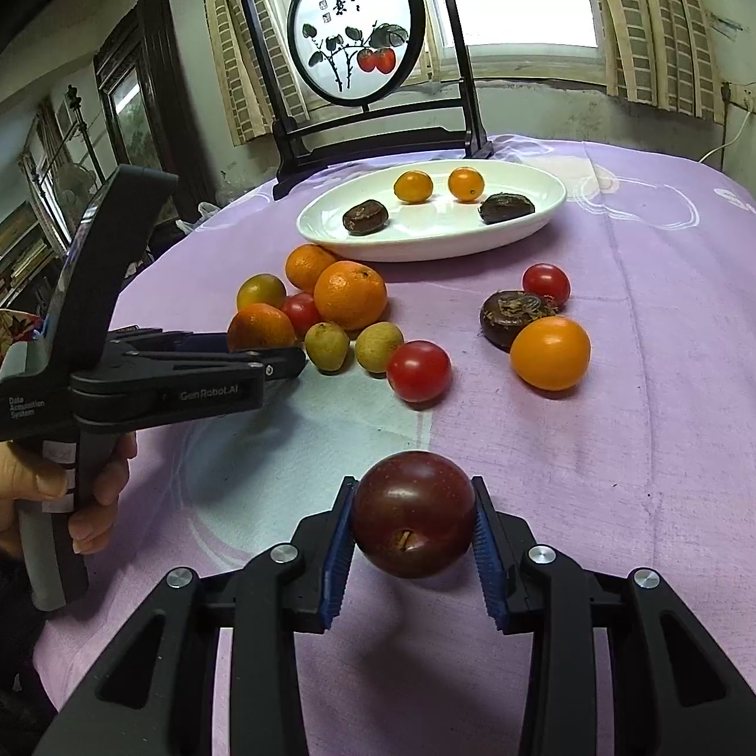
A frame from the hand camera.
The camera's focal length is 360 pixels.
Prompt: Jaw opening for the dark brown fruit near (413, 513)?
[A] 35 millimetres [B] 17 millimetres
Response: [A] 35 millimetres

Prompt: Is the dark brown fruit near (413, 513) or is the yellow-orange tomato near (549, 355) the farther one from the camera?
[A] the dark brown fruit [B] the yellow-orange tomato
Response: [B] the yellow-orange tomato

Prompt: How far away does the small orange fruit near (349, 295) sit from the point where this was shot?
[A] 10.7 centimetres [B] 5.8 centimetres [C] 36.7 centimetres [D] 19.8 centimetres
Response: [D] 19.8 centimetres

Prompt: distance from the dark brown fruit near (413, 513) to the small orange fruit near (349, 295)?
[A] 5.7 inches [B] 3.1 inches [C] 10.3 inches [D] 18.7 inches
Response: [A] 5.7 inches

